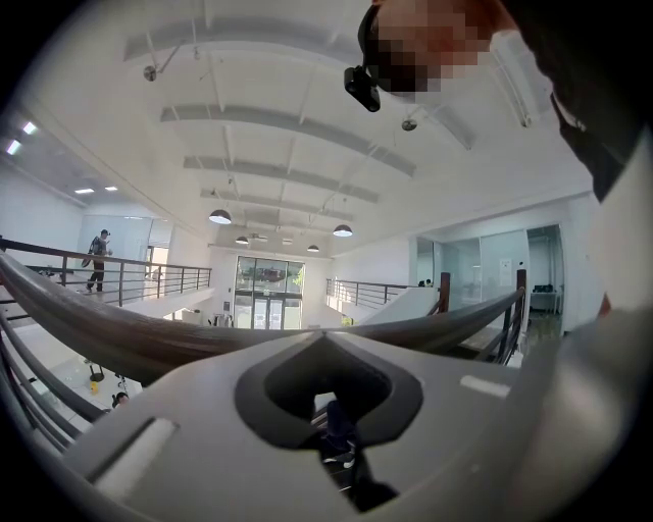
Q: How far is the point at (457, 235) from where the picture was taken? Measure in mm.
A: The point at (457, 235) sits about 2366 mm away.
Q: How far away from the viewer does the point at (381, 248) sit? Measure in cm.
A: Estimated at 354.4 cm.
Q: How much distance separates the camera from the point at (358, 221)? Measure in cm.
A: Estimated at 430.8 cm.
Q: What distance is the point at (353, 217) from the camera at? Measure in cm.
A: Close to 452.7 cm.
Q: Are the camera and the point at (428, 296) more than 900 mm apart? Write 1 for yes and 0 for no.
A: 1
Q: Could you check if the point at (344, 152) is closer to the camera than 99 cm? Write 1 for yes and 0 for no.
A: 0
